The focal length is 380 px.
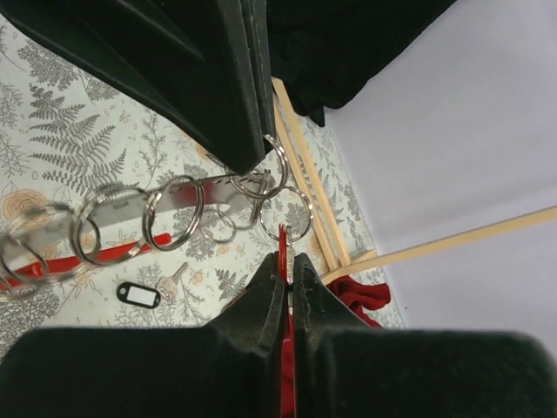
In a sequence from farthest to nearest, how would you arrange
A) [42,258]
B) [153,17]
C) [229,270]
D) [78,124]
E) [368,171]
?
1. [368,171]
2. [229,270]
3. [78,124]
4. [42,258]
5. [153,17]

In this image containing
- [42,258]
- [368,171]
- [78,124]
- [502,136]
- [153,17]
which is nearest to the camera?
[153,17]

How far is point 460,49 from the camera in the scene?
2.091 feet

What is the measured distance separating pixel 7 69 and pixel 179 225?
23.4cm

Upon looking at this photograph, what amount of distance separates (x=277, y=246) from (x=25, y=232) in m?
0.326

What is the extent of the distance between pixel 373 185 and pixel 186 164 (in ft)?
1.408

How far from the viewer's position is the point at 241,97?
0.100 m

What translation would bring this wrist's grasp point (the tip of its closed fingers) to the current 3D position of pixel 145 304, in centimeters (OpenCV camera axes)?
(-14.5, 8.1, 25.3)

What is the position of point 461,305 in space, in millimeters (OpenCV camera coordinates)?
(356, 187, 713)

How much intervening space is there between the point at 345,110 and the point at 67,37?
2.442ft

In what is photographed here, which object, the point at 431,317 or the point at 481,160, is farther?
the point at 431,317

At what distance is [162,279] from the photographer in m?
0.427

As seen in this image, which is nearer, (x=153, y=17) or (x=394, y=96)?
(x=153, y=17)

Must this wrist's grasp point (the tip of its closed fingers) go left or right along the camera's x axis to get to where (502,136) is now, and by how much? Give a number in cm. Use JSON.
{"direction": "right", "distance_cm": 37.4}

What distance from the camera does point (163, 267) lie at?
1.417ft

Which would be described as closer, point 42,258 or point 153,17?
point 153,17

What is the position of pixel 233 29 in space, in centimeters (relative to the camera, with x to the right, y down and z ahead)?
(-1.1, -4.3, 9.0)

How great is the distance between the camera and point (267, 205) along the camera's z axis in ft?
1.931

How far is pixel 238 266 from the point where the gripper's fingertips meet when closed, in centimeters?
36.9

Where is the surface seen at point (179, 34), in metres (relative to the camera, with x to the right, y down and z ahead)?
(-0.024, -0.043, 0.094)

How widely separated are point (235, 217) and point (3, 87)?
0.959 feet

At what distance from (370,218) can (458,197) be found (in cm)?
18.6

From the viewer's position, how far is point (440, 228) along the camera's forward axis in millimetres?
714

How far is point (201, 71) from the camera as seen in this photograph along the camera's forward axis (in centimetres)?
9.9

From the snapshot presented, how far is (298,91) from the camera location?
28.36 inches

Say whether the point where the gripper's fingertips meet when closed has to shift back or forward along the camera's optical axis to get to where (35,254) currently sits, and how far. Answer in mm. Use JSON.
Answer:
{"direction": "forward", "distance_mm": 187}

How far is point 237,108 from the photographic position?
0.337 feet
